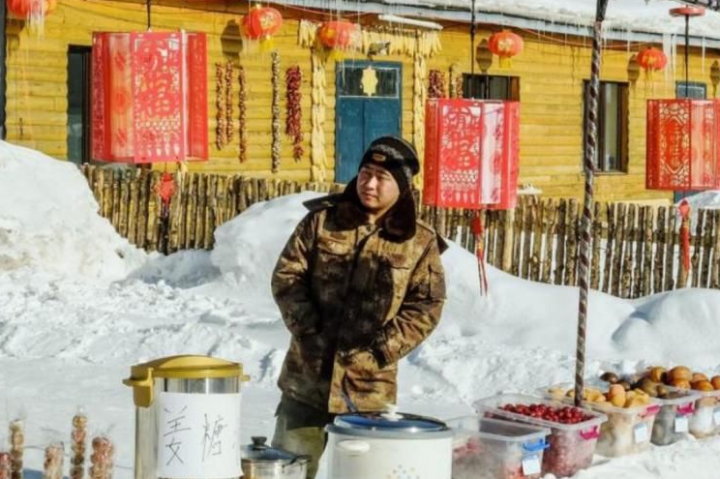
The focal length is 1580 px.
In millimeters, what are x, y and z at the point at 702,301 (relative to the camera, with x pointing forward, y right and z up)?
(13462, 2953, -534)

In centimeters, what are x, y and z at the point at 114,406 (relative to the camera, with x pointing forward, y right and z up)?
(1094, -168, -115)

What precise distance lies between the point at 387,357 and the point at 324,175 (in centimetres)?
1457

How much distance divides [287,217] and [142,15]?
4.37m

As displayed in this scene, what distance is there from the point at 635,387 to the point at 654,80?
61.1 ft

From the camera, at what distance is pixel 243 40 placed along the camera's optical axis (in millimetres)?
19375

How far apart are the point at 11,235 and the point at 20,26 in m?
3.02

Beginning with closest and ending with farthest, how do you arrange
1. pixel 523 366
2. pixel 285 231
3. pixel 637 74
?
1. pixel 523 366
2. pixel 285 231
3. pixel 637 74

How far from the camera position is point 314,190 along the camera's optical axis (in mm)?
16282

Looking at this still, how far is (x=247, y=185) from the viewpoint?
54.1 ft

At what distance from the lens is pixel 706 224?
48.4ft

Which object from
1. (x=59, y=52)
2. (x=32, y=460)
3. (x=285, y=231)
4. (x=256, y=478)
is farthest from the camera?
(x=59, y=52)

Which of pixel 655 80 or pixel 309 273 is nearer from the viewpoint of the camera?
pixel 309 273

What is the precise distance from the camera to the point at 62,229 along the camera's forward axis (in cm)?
1569

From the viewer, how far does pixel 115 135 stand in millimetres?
12164

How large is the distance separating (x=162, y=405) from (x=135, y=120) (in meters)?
7.32

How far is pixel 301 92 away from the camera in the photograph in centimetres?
2001

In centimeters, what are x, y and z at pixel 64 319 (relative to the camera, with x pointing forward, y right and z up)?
(1349, -249, -68)

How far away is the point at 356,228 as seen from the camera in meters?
6.27

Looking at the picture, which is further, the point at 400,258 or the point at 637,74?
the point at 637,74

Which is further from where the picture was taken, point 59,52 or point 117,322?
point 59,52

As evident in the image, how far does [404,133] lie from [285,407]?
15.1 meters

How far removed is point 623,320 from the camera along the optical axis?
13518 mm
